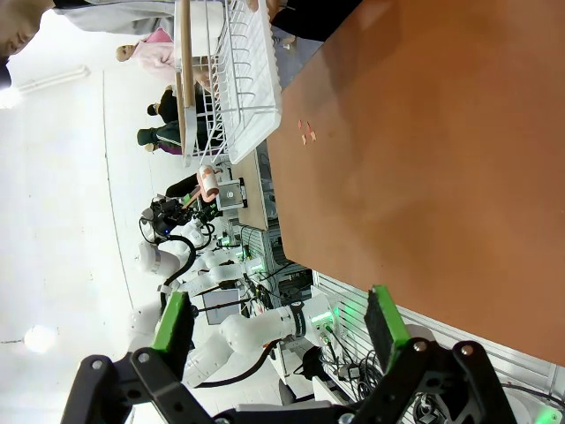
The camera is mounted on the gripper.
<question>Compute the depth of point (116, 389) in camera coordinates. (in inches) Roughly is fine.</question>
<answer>roughly 4 in</answer>
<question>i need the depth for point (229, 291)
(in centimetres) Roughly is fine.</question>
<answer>roughly 300 cm</answer>
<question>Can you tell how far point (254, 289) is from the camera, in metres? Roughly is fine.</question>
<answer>roughly 2.57 m</answer>
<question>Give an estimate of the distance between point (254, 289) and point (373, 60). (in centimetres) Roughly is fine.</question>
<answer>roughly 224 cm</answer>
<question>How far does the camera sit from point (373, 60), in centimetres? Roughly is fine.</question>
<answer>roughly 55 cm</answer>
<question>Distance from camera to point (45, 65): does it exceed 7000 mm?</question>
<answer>no</answer>
